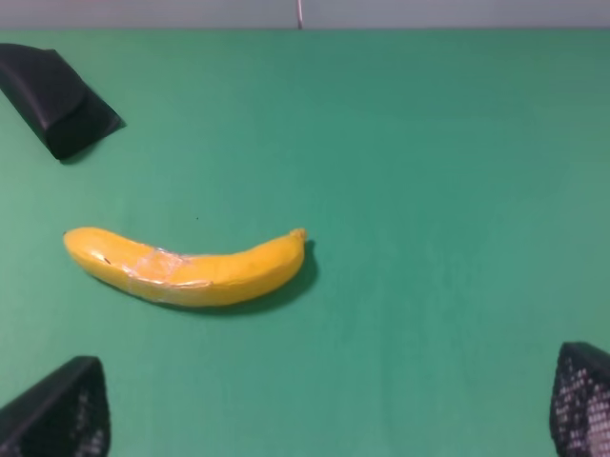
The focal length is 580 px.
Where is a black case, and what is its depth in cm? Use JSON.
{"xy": [56, 98], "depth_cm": 52.3}
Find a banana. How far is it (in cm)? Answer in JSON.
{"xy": [186, 269], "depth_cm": 40.4}
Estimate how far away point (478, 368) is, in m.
0.379
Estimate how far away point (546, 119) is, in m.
0.536
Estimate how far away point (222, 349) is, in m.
0.397
